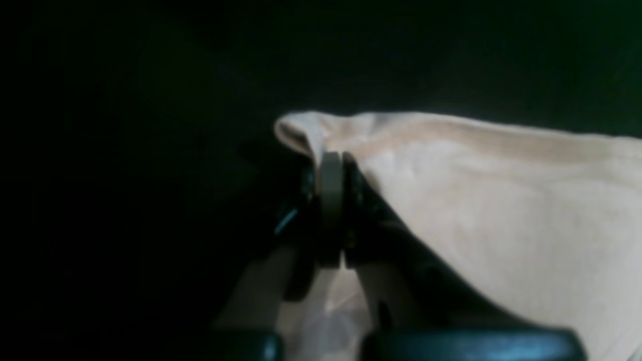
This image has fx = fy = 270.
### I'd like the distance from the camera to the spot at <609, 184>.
14.0 centimetres

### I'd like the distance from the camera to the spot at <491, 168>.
13.5 centimetres

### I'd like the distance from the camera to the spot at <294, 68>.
12.5 centimetres

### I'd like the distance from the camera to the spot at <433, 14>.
13.6 centimetres

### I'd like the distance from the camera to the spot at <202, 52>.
11.8 centimetres

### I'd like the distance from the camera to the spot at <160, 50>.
11.5 centimetres

